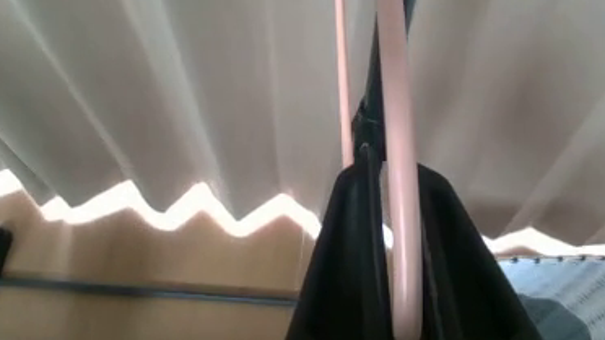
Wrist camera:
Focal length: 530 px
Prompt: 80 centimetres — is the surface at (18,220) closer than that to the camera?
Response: No

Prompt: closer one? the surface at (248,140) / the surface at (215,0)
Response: The surface at (215,0)

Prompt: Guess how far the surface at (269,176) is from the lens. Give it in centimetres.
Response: 103.6 centimetres

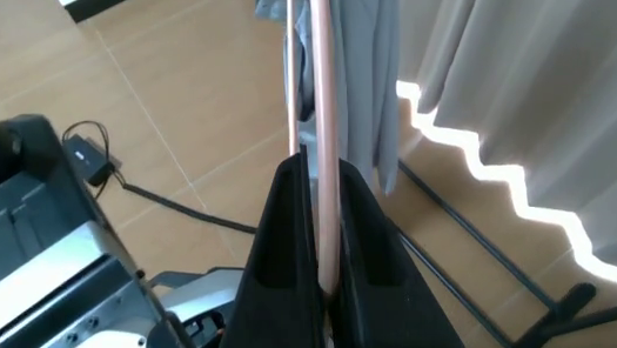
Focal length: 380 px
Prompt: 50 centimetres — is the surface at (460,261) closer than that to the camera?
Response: No

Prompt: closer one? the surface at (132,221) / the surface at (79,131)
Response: The surface at (132,221)

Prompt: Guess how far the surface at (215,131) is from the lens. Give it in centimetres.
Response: 131.8 centimetres

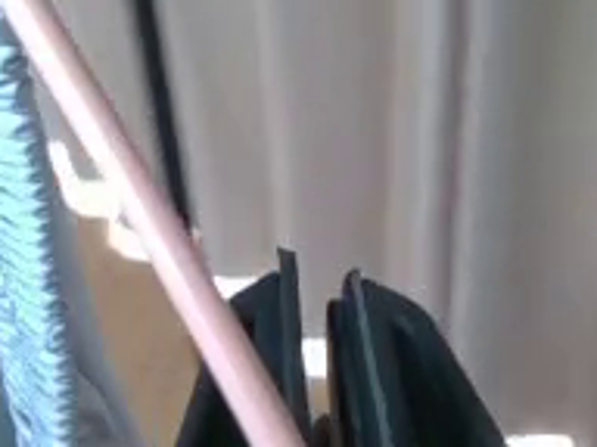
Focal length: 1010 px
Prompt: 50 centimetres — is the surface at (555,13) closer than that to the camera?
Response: No

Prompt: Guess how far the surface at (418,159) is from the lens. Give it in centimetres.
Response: 98.4 centimetres

